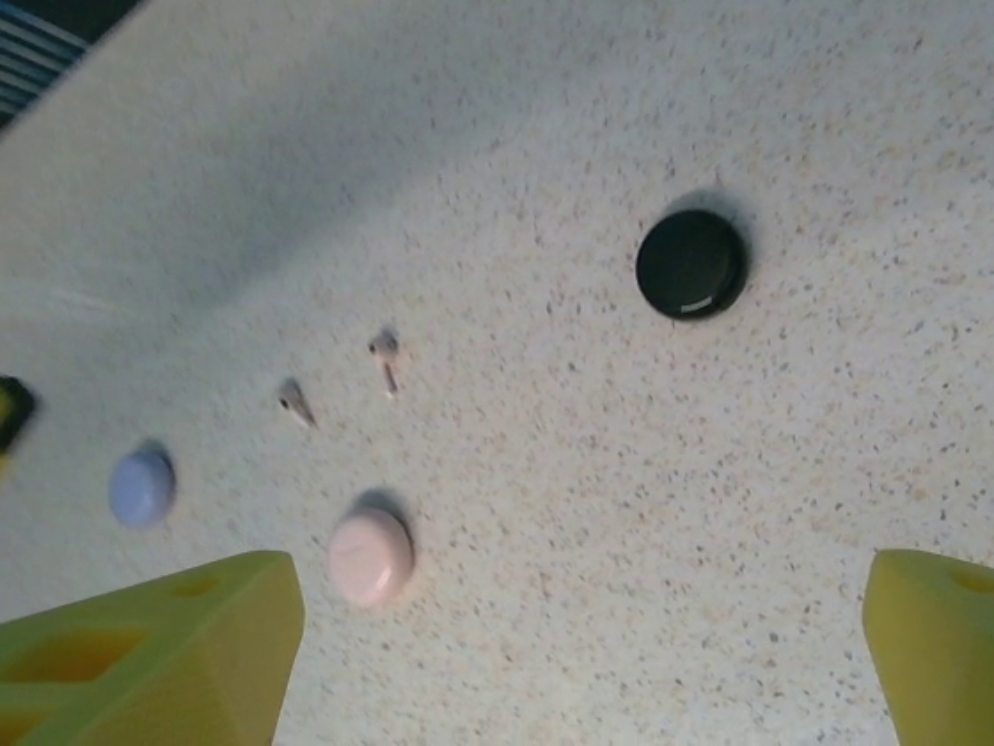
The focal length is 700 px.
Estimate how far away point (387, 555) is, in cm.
35.0
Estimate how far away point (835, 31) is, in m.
0.296
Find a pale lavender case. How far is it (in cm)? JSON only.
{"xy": [141, 485], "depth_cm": 44.5}
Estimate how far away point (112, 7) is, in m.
0.550
